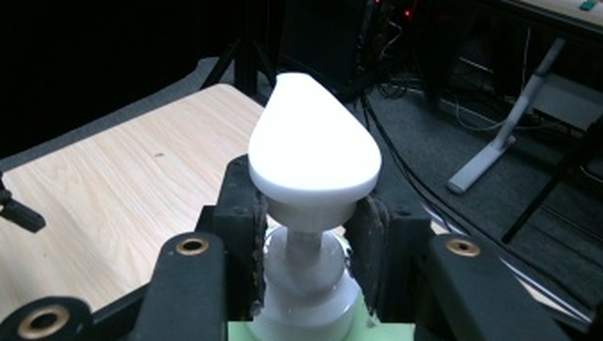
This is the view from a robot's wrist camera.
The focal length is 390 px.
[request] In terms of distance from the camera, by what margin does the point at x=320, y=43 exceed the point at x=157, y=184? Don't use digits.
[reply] one hundred twenty-one centimetres
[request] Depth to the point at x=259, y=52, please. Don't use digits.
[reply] one hundred sixty-four centimetres
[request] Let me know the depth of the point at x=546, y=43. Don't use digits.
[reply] one hundred sixty-five centimetres
